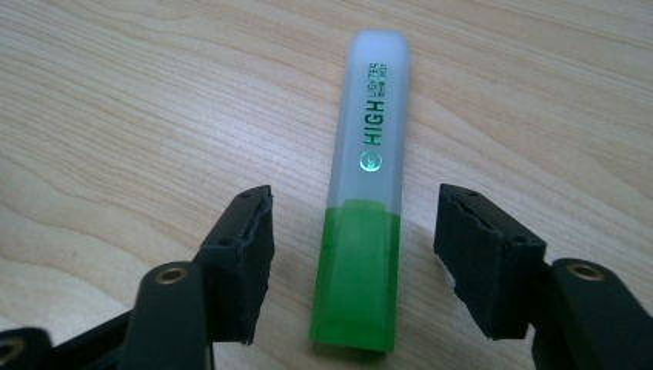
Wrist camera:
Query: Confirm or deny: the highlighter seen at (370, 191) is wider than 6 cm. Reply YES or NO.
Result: NO
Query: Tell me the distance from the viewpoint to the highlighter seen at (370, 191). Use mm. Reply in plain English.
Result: From where the picture was taken, the highlighter seen at (370, 191) is about 107 mm away.
